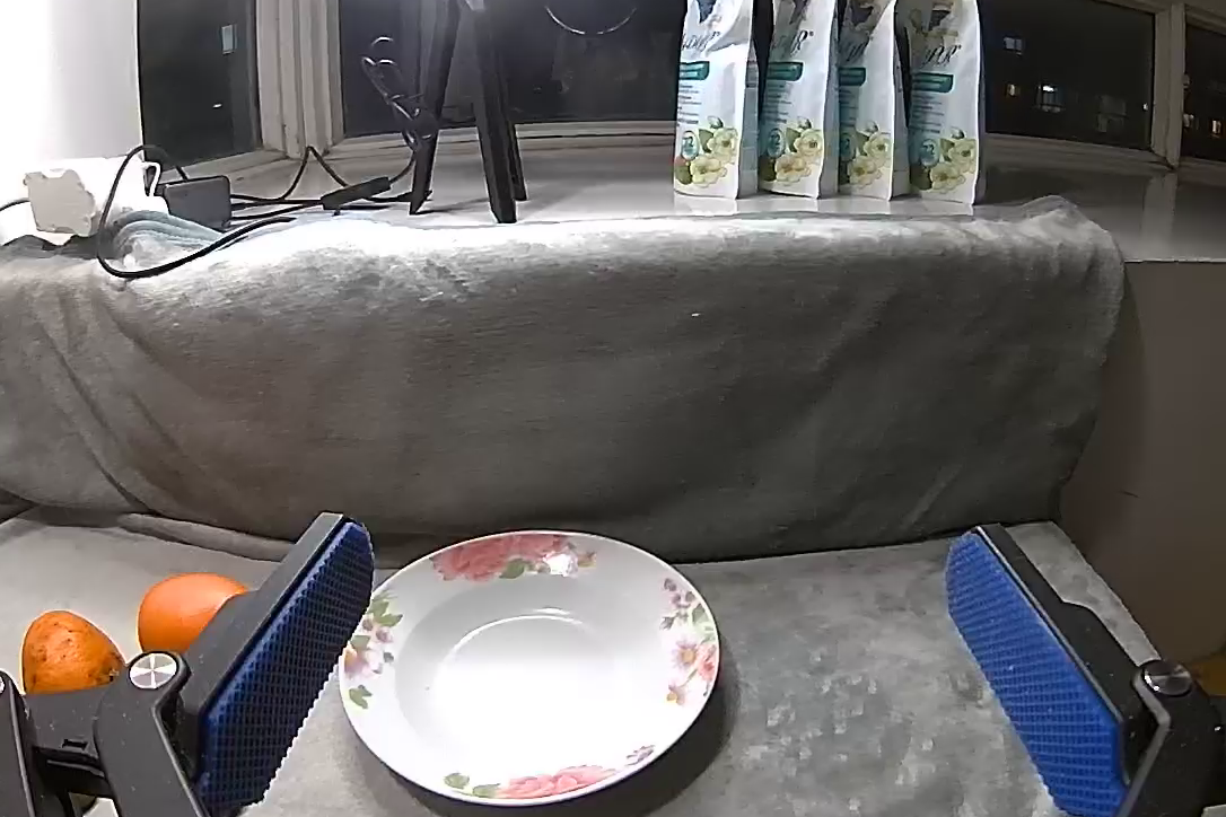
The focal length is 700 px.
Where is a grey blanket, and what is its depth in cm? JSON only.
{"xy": [684, 386], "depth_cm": 36.1}
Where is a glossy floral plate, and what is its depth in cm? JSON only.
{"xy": [515, 667], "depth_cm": 31.0}
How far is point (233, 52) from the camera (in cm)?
89.3
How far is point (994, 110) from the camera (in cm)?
109.2
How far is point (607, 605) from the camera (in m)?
0.343
